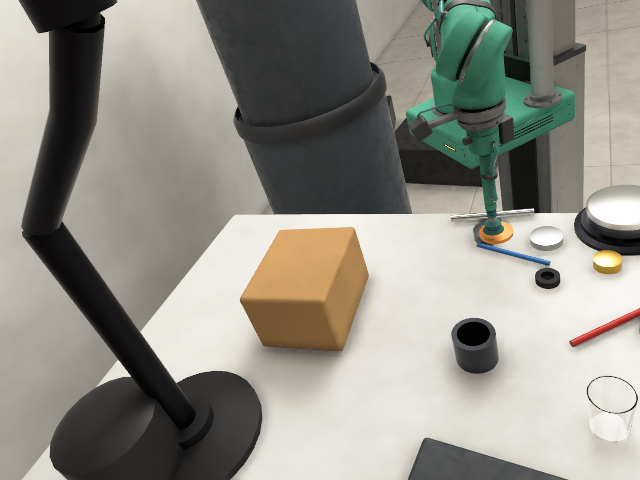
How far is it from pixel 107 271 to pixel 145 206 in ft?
1.102

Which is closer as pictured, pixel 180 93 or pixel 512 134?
pixel 512 134

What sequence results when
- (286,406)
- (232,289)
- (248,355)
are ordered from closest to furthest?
(286,406) < (248,355) < (232,289)

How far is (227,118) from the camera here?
9.055 feet

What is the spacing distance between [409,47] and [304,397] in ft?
14.079

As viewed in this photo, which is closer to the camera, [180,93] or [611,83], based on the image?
[180,93]

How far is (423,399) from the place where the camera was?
2.841ft

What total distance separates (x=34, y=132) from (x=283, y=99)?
0.879m

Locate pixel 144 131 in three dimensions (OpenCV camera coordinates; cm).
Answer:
(-76.0, -47.0, 225.1)

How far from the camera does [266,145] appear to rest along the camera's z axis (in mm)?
1850

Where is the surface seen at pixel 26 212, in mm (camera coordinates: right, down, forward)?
(-355, -33, 628)

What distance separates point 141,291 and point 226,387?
55.28 inches

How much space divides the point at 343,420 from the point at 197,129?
1.983 meters

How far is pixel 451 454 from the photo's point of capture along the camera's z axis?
0.759 meters

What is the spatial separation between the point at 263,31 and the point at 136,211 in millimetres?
1011

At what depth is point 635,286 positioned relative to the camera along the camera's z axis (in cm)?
92.5

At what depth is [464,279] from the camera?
41.69 inches

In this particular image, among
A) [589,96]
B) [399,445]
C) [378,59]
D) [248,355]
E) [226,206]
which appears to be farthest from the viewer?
[378,59]

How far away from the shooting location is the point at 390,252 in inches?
47.04

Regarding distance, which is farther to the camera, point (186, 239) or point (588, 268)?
point (186, 239)

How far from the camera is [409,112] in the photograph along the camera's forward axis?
1.468 metres

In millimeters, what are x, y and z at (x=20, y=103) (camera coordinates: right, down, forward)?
(-1014, -462, 1761)

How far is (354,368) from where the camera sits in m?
0.959
